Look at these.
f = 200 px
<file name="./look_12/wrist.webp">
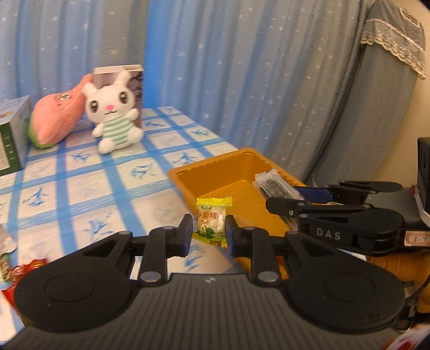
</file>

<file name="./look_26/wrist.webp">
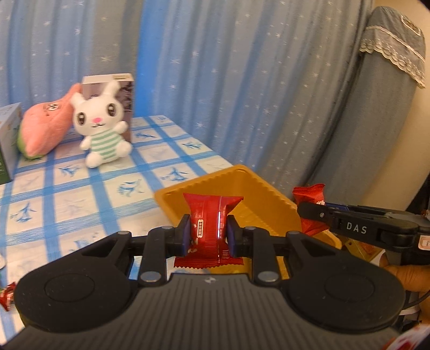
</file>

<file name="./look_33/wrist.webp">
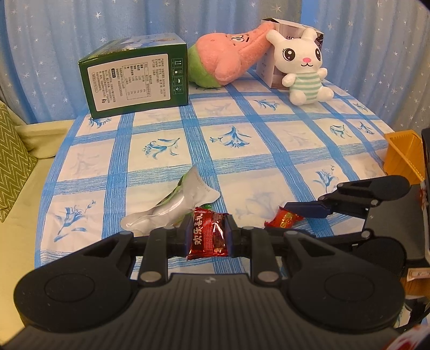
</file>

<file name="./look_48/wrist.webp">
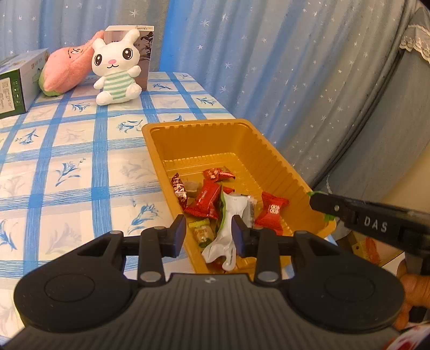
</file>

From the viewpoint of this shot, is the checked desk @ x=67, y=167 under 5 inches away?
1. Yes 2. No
2

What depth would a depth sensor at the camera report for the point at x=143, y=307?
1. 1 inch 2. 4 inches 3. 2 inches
3

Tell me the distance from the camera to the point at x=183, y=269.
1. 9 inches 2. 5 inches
1

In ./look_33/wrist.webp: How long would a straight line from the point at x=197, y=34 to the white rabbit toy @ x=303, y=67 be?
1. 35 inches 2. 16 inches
2

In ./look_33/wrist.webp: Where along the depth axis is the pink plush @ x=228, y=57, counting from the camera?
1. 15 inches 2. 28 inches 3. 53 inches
1

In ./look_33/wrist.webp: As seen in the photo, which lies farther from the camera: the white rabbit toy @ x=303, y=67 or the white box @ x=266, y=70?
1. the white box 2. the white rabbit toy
1

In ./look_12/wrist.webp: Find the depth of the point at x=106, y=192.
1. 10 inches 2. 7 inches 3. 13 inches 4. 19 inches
3

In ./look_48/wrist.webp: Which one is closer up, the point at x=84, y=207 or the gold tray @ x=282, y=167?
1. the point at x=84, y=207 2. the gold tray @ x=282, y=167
1

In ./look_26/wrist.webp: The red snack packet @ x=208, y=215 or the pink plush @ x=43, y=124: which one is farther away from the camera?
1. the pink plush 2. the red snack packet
1

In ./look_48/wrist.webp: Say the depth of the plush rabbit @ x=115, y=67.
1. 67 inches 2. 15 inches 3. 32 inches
2

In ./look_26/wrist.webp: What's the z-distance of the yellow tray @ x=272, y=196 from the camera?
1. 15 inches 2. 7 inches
1

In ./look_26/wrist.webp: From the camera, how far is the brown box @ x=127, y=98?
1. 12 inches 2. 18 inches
2

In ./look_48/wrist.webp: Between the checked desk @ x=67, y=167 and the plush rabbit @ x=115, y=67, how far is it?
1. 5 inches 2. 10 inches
2

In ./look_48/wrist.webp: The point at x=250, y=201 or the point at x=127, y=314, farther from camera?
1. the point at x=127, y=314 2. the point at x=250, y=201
2

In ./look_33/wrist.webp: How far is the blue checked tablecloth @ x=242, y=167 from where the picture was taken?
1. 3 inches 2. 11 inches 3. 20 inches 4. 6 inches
2

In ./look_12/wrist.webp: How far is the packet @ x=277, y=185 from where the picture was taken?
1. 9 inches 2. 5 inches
1

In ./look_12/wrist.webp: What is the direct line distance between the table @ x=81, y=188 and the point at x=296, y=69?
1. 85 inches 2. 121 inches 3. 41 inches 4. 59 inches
3

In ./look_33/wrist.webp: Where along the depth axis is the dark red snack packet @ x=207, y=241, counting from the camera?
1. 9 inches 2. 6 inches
2

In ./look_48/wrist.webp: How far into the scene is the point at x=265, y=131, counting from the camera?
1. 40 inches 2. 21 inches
1

